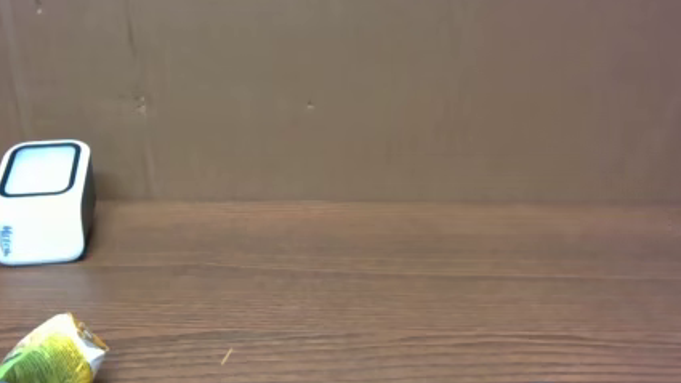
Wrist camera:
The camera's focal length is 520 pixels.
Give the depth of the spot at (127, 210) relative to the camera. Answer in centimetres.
59.9 centimeters
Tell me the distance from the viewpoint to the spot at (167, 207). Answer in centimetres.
61.0 centimeters
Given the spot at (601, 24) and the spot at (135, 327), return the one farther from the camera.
The spot at (601, 24)
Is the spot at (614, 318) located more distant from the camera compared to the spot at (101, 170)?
No
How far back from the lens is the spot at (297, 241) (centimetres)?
54.7 centimeters
